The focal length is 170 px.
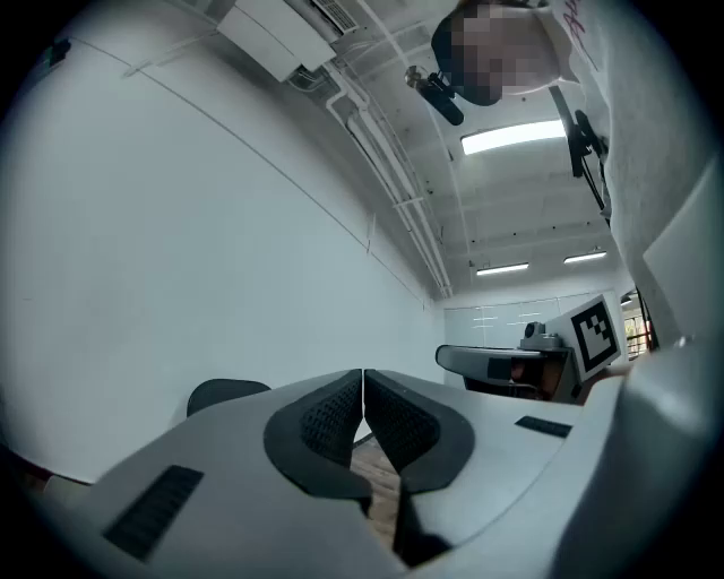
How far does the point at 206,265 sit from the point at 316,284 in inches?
26.60

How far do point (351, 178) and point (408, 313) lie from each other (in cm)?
203.3

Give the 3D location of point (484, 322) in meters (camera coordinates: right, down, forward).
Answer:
(3.015, 0.842, 3.626)

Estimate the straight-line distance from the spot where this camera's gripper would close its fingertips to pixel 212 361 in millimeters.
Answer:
865

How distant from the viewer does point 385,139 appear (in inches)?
45.25

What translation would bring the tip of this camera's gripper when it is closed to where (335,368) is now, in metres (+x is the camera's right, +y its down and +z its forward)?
(-0.205, 0.544, 1.095)

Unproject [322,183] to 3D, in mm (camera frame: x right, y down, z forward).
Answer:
(-332, -901, 1312)

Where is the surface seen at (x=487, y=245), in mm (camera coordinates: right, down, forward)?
(2852, -975, 3328)

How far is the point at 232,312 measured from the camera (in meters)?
0.695

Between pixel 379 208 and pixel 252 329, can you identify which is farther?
pixel 379 208

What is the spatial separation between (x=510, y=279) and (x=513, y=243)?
0.954m

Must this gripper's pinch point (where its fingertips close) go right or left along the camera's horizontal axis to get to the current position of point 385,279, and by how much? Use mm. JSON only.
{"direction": "right", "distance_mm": 276}

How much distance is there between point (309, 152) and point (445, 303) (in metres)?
4.358

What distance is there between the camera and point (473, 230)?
124.06 inches

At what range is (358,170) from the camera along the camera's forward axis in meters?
1.846

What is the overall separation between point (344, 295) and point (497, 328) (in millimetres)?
4065

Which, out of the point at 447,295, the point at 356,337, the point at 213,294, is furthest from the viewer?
the point at 447,295

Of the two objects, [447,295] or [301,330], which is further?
[447,295]

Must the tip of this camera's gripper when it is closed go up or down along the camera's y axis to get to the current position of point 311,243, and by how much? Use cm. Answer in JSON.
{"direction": "up", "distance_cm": 37.2}

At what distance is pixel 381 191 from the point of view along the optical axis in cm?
230.3

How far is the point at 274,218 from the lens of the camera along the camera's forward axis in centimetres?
92.0

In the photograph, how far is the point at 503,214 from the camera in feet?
8.493

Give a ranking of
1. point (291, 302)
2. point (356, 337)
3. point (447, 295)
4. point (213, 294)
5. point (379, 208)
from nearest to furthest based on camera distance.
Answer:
point (213, 294) → point (291, 302) → point (356, 337) → point (379, 208) → point (447, 295)

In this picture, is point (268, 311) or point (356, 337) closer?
point (268, 311)

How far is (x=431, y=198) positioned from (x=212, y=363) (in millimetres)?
3434

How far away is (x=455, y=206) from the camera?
2730 mm

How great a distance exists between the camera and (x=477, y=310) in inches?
148.85
